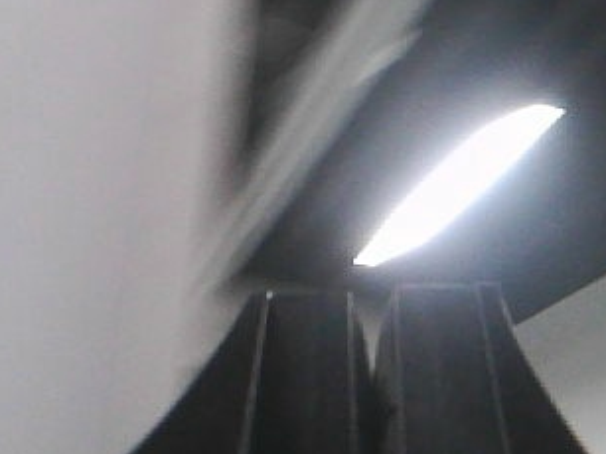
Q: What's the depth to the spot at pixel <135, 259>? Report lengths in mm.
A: approximately 771 millimeters
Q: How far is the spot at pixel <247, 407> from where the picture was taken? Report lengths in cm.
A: approximately 8.7 centimeters
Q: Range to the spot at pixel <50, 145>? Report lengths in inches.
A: approximately 30.4 inches
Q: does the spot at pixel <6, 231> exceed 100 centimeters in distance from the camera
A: no
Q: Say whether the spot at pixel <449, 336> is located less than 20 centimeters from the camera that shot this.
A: yes
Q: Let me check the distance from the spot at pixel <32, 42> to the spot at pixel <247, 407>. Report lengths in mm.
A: approximately 760 millimeters
